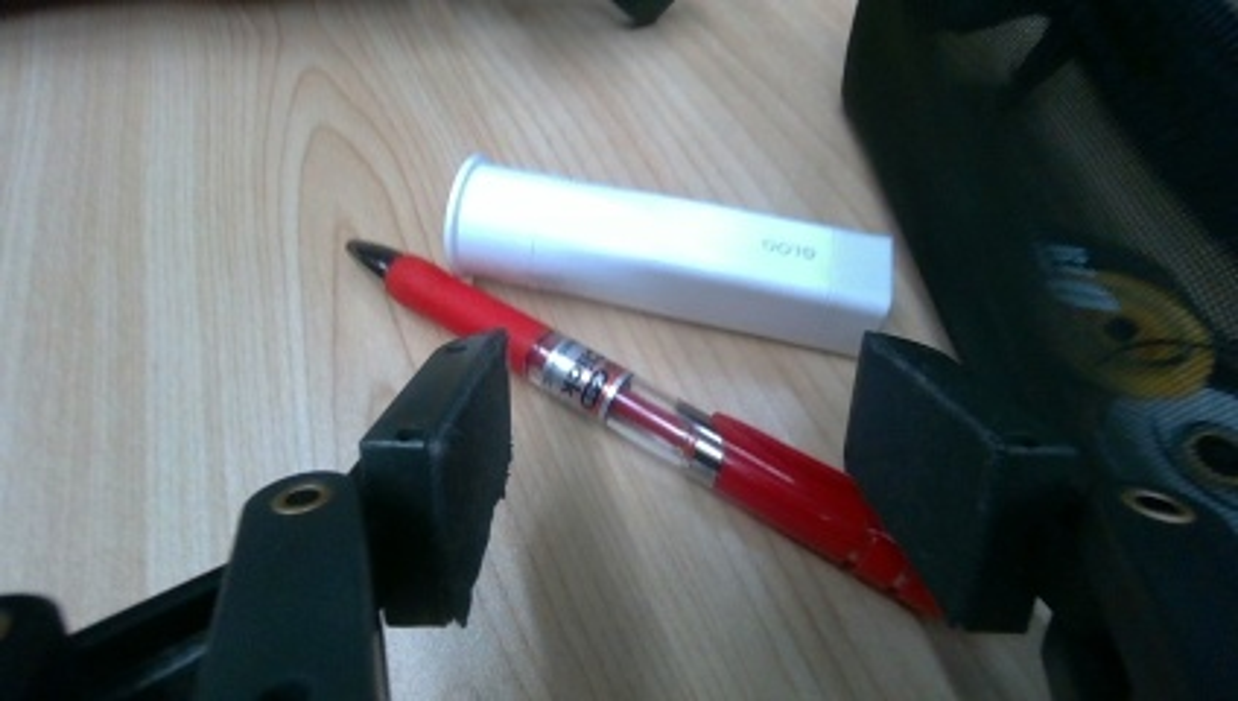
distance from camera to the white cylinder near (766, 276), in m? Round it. It's 0.12 m away.
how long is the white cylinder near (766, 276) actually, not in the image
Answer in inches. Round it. I'd put the white cylinder near (766, 276) at 3 in.
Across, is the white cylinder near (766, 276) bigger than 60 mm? No
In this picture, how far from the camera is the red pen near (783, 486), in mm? It's roughly 112 mm from the lens.
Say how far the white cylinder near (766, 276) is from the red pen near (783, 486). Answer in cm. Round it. I get 4 cm.
